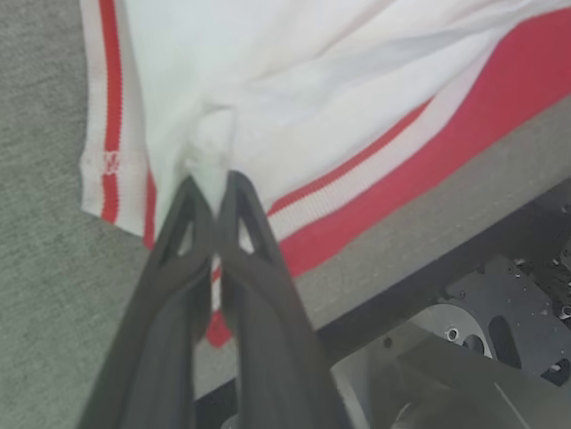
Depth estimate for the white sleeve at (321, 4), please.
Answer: It's 0.117 m away.
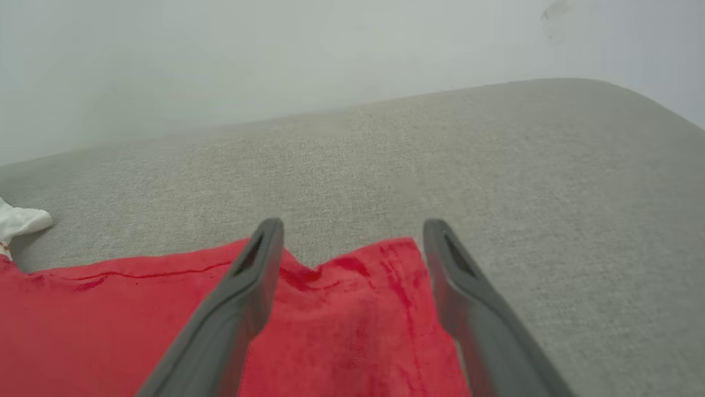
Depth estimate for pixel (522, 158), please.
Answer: It's 0.258 m away.
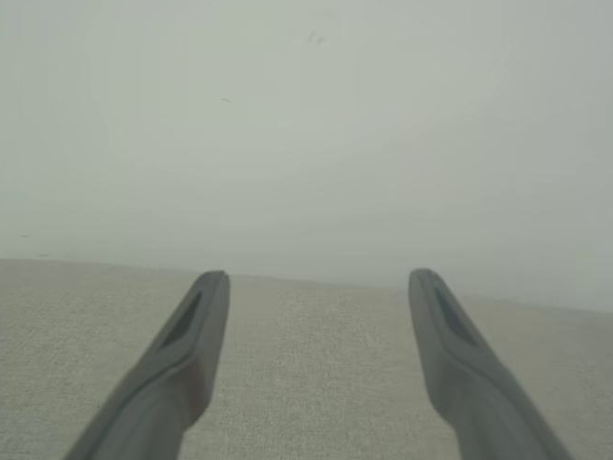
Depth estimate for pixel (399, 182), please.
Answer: It's 0.662 m away.
